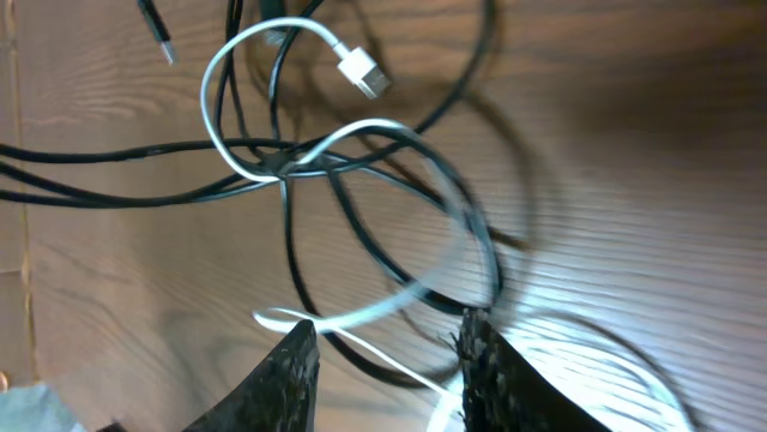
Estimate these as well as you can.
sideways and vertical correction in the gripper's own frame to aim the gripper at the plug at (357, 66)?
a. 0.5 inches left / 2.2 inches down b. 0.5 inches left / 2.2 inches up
b. 0.5 inches left / 2.2 inches up
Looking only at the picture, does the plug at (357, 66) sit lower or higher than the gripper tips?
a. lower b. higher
b. higher
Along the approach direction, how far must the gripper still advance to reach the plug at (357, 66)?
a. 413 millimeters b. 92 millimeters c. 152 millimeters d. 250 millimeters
c. 152 millimeters
